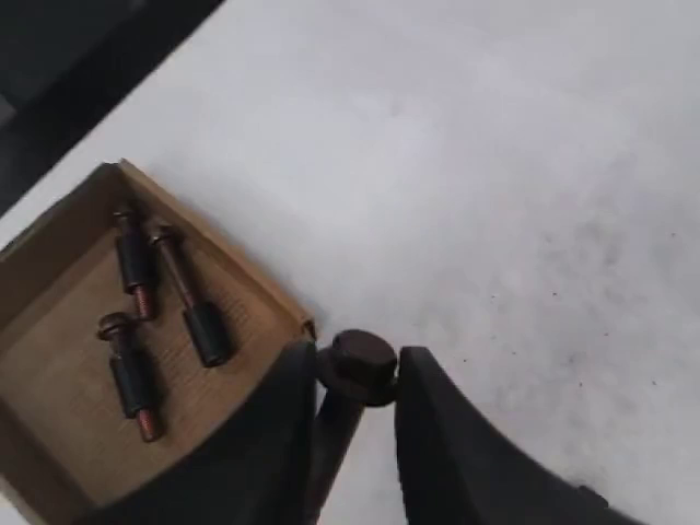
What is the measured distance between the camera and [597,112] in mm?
352

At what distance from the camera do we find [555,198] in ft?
1.090

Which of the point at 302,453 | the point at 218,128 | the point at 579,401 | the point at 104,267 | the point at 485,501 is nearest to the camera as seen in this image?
the point at 485,501

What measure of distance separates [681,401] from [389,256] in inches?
6.80

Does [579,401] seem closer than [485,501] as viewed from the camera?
No

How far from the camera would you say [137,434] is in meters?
0.293

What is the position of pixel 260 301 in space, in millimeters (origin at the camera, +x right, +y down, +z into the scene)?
(-53, 36, 315)

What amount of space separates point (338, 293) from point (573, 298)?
13.5 centimetres

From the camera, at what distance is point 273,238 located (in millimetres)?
332

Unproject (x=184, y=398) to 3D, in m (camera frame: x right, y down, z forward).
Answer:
(-0.092, 0.088, 0.299)

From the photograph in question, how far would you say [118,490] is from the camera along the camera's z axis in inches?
11.15

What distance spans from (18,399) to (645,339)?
34.8 cm

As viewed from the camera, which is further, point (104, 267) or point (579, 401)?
point (104, 267)

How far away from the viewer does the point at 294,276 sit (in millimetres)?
323

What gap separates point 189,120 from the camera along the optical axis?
36.5 centimetres

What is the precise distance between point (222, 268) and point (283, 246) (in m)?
0.039

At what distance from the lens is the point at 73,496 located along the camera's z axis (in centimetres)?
27.4

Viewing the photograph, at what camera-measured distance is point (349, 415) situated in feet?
0.384

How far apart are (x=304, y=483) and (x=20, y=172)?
34.2 cm

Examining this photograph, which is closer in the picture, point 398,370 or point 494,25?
point 398,370

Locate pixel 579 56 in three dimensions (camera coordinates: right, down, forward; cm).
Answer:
(15.4, -12.4, 36.8)

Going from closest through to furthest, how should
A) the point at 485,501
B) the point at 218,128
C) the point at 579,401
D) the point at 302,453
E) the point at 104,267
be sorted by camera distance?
1. the point at 485,501
2. the point at 302,453
3. the point at 579,401
4. the point at 104,267
5. the point at 218,128

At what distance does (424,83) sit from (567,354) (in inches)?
7.67
